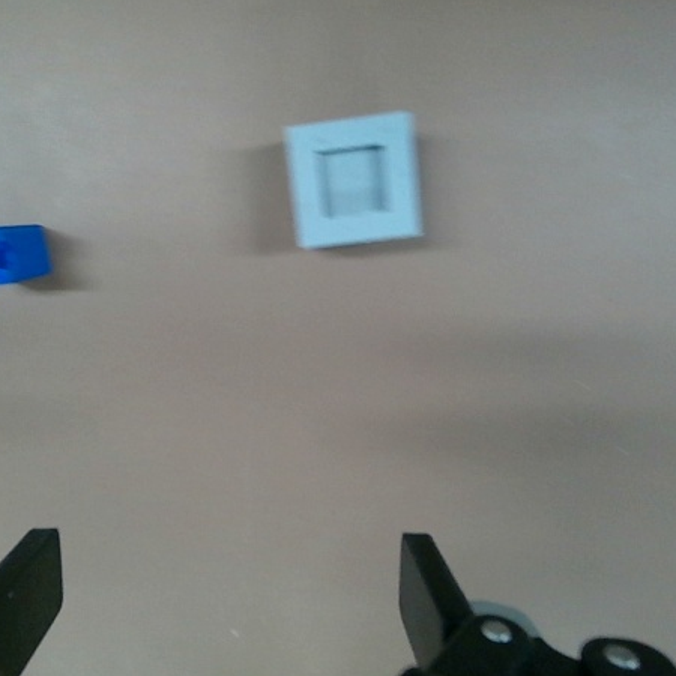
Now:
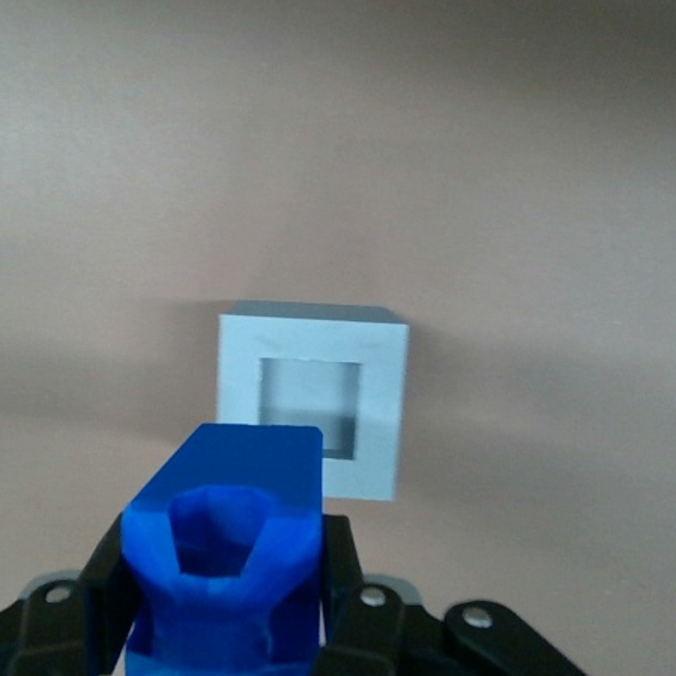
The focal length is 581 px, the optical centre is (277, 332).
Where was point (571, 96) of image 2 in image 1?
out of view
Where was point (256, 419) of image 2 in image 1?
[317, 195]
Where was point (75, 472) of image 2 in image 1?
[196, 290]
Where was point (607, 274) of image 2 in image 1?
[549, 69]
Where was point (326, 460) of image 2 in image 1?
[372, 214]
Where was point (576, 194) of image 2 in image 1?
[516, 15]
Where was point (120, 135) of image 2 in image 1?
[188, 38]
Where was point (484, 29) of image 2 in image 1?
out of view
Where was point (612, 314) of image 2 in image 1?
[558, 99]
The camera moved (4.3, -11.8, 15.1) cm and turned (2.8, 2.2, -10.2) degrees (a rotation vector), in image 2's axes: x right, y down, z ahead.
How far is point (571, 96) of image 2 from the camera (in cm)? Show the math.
Same point in image 1: out of view, so can't triangulate
Depth ≈ 33.3 cm
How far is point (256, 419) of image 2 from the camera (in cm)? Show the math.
Same point in image 1: (317, 195)
Lens distortion: small
Without the rotation = (317, 195) rotated by (-2.8, -2.2, 10.2) degrees = (315, 232)
Shift in y = 232 − 419 = -187 px
Pixels from centre = 232 − 332 = -100 px
Depth = (focal length × move down − pixels from centre × move ahead) / shift = (581 × (-11.8) − (-100) × 15.1) / (-187) = (-6855.8 − (-1510)) / (-187) = -5345.8 / (-187) = 28.6 cm
